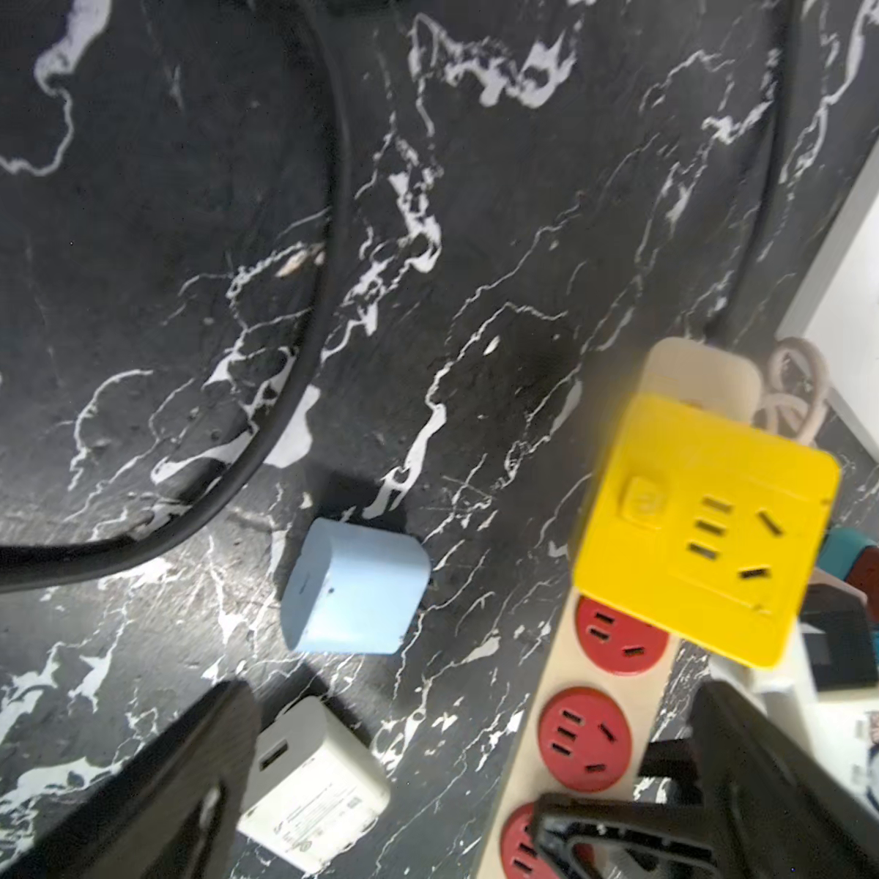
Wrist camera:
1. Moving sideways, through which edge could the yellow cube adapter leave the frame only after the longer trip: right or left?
left
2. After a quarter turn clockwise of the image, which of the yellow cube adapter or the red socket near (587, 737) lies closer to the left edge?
the red socket
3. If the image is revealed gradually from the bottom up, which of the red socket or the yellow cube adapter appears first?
the red socket
